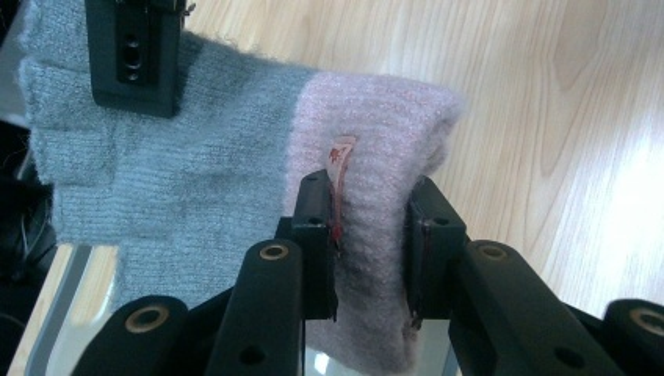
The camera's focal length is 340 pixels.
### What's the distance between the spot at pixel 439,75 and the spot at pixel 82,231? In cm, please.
Approx. 24 cm.

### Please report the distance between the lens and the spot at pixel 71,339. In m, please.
Approx. 0.26 m.

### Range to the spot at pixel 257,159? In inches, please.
Approx. 5 in.

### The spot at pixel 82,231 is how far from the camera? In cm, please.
Approx. 12 cm.

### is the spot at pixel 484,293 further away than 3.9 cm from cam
Yep.

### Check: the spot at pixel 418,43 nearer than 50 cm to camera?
Yep.

